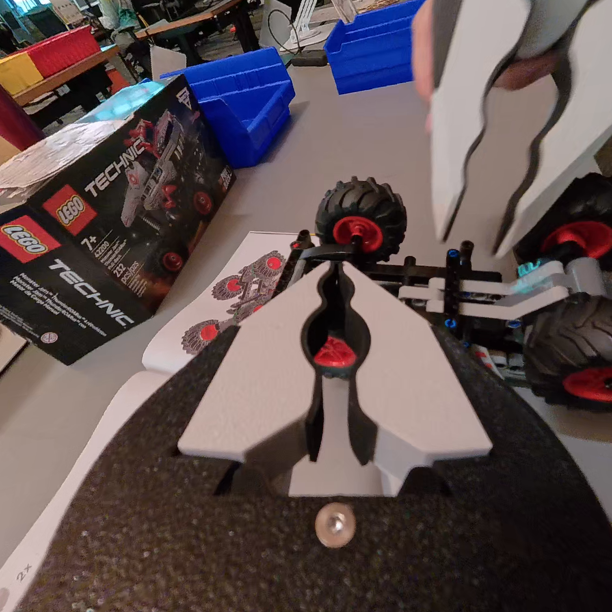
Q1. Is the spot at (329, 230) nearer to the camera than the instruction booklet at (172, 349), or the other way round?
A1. the spot at (329, 230)

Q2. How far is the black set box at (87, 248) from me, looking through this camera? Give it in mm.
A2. 296 millimetres

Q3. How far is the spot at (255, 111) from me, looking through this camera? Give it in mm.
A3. 633 millimetres

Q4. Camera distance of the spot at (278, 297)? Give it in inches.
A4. 4.4 inches

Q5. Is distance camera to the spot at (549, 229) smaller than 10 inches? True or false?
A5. true

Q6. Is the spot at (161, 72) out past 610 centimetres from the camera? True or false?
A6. false

